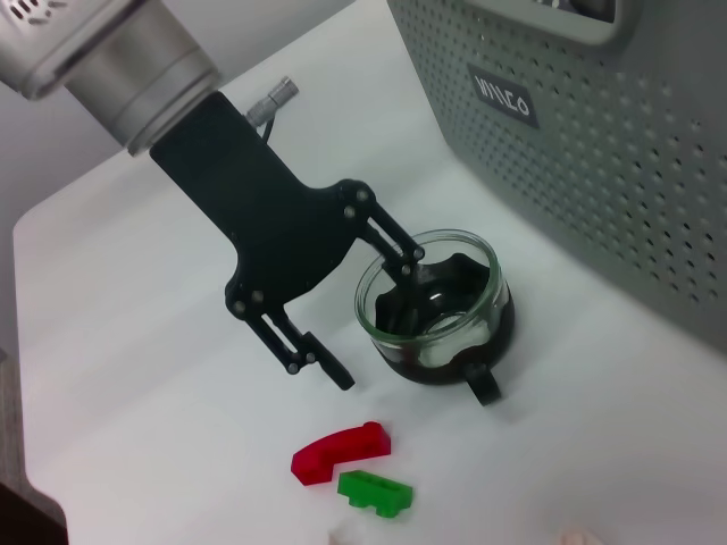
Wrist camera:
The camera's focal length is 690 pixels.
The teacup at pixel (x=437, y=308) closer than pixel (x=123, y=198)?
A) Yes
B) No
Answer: A
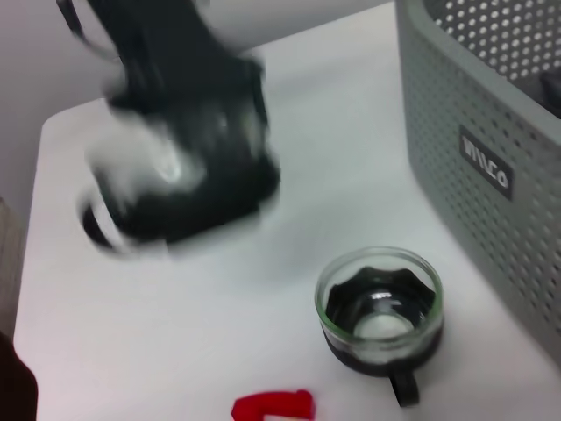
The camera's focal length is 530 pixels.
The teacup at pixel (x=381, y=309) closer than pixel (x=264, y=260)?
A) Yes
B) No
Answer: A
